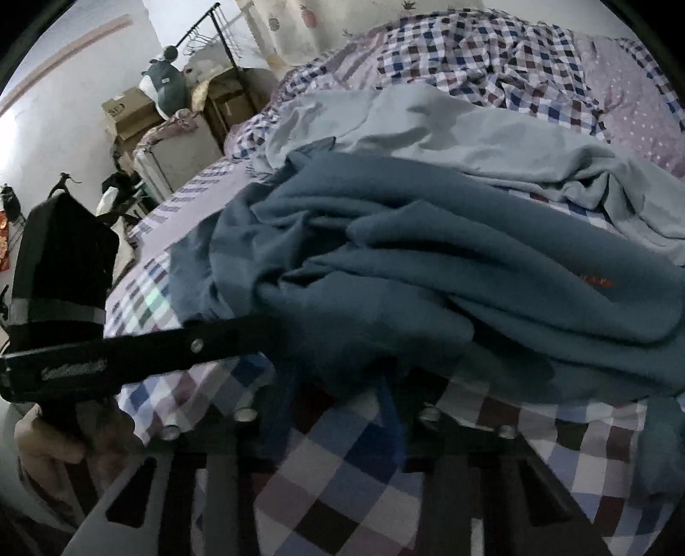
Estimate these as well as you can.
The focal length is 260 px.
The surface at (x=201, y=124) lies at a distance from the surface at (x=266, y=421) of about 1535 millimeters.
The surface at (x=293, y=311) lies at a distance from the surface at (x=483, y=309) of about 93 millimeters.
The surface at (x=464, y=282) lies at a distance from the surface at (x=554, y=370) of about 79 millimeters.
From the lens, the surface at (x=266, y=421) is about 74 millimeters away.
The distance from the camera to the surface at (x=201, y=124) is 1044 millimeters.
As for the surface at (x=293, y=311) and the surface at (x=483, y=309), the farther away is the surface at (x=293, y=311).
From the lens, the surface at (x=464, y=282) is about 108 millimeters away.
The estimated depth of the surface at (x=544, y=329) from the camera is 92 millimeters.
